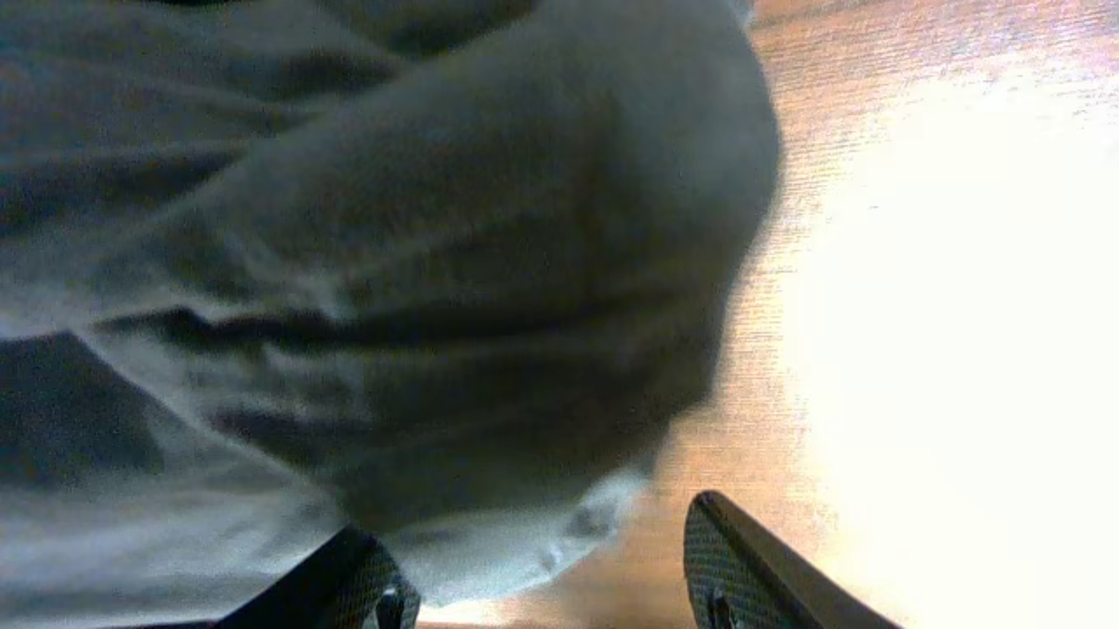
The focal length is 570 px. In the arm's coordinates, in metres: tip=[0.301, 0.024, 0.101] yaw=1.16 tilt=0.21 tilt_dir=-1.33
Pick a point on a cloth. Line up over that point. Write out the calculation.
Cloth: pixel (382, 215)
Spot straight below the gripper: (609, 266)
Offset right in the image ≈ -0.062 m
Offset up in the image ≈ 0.020 m
Image right, in the arm's axes = (cos(yaw), sin(yaw)) = (cos(1.16), sin(1.16)) = (0.399, 0.917)
Image up, in the arm's axes = (-sin(yaw), cos(yaw)) = (-0.917, 0.399)
Move = offset right × image right + offset up × image up = -0.062 × (0.399, 0.917) + 0.020 × (-0.917, 0.399) = (-0.043, -0.049) m
New position = tip + move = (0.301, 0.024) + (-0.043, -0.049) = (0.258, -0.025) m
Length of the move = √((-0.043)² + (-0.049)²) = 0.065 m
Lined up already (within 0.02 m)? 0.065 ≥ 0.02, so no
